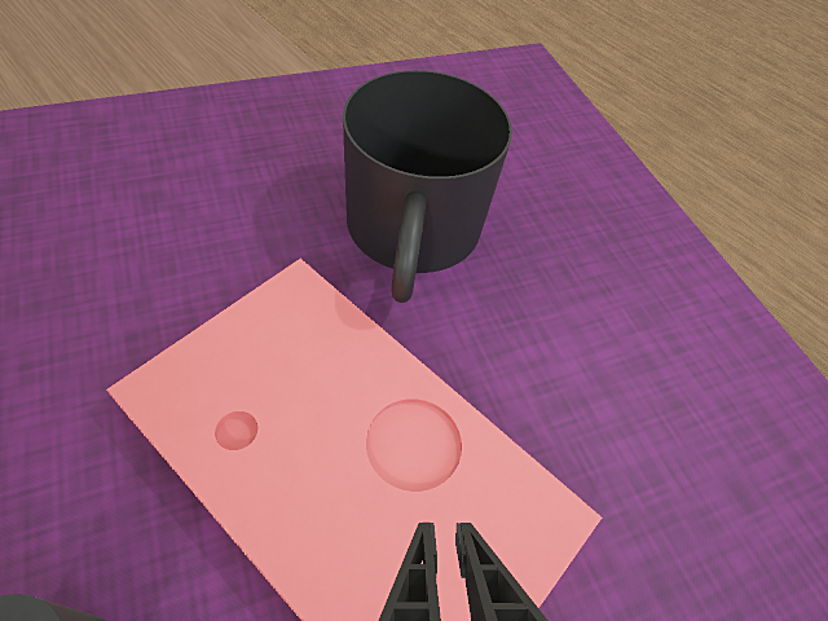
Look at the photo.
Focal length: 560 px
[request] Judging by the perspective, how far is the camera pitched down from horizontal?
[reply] 55°
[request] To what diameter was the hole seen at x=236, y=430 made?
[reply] 1.7 centimeters
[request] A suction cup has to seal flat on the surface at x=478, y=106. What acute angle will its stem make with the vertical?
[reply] 89°
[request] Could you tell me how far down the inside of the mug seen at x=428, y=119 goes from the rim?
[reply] 6.7 centimeters
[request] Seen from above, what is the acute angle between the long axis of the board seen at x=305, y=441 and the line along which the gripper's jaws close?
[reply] 43°
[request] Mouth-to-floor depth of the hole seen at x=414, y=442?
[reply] 0.3 centimeters
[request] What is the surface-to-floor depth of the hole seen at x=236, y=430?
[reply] 0.5 centimeters
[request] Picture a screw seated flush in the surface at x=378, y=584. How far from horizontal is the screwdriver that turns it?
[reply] 90°
